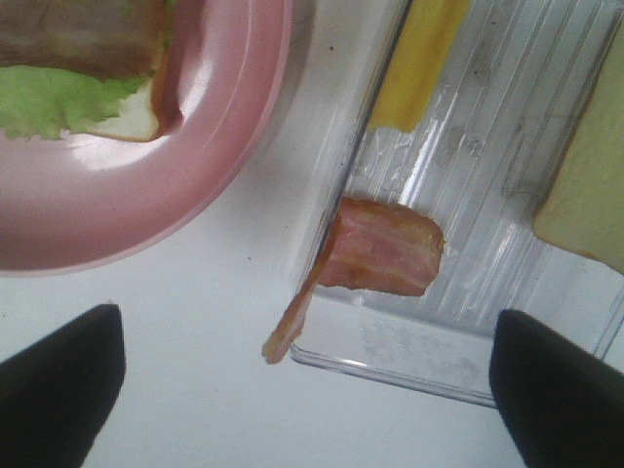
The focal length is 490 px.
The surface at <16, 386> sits 3.1 in from the camera.
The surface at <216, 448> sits 10.4 in from the camera.
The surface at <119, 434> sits 10.1 in from the camera.
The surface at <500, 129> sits 9.1 in from the camera.
